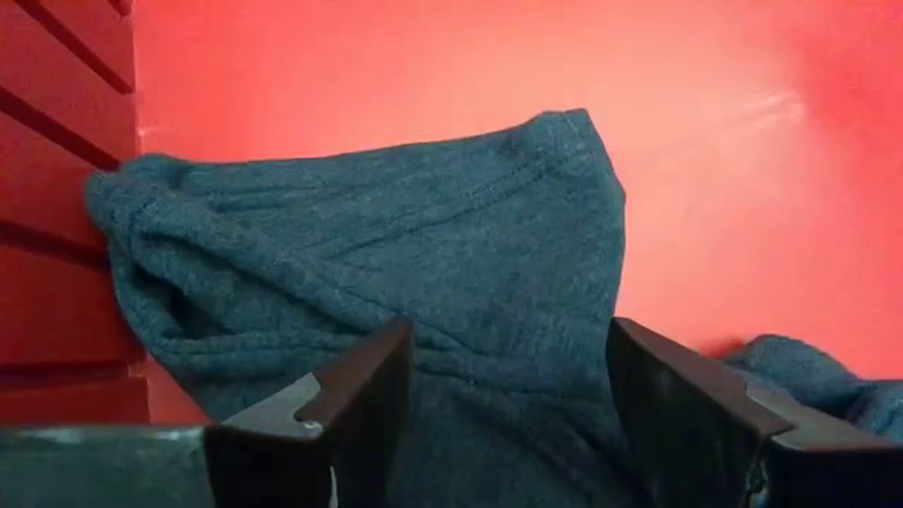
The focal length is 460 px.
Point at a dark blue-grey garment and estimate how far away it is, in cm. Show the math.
Pixel: (423, 268)
Opposite edges: (144, 345), (613, 308)
Apparent span = √((613 − 144)² + (345 − 308)²) = 470 px
Real span ≈ 14.6 cm
Distance from the camera = focal length × real span / apparent span = 460 × 14.6 / 470 = 14.3 cm
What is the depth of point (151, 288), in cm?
14.4
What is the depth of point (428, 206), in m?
0.154
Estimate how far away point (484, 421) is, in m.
0.139
